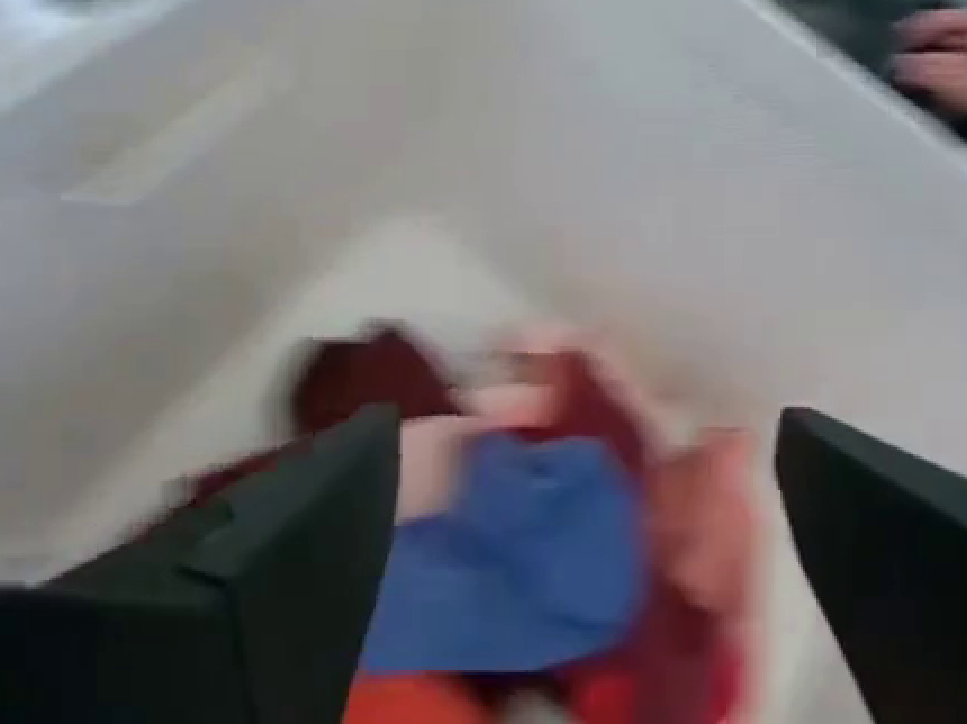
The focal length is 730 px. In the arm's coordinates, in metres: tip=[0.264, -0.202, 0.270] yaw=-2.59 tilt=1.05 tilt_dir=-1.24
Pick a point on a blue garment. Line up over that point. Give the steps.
Blue garment: at (511, 590)
Spot straight below the gripper: (379, 661)
Error right in the image ≈ 0.043 m
Error up in the image ≈ 0.026 m
Image right, in the arm's axes = (cos(yaw), sin(yaw)) = (cos(-2.59), sin(-2.59)) = (-0.852, -0.524)
Image up, in the arm's axes = (-sin(yaw), cos(yaw)) = (0.524, -0.852)
Move = error right × image right + error up × image up = 0.043 × (-0.852, -0.524) + 0.026 × (0.524, -0.852) = (-0.023, -0.045) m
New position = tip + move = (0.264, -0.202) + (-0.023, -0.045) = (0.241, -0.247) m
Length of the move = √((-0.023)² + (-0.045)²) = 0.051 m
Lined up to begin with (within 0.02 m)? 0.051 ≥ 0.02, so no
